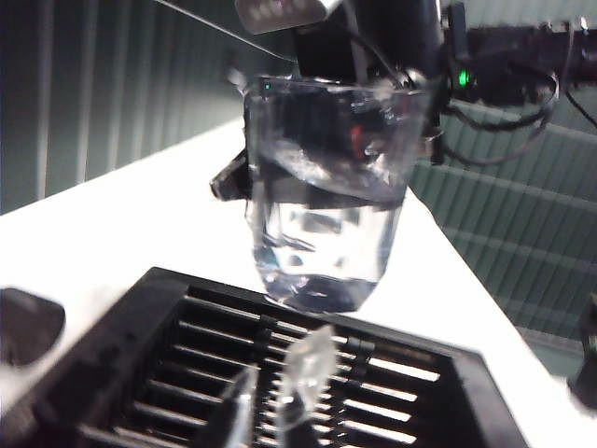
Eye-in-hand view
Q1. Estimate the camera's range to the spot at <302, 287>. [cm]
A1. 20.1 centimetres.

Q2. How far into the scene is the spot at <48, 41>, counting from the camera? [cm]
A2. 40.3 centimetres.

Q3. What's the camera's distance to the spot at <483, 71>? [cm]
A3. 31.4 centimetres.

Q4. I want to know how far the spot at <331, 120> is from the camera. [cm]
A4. 16.8 centimetres.

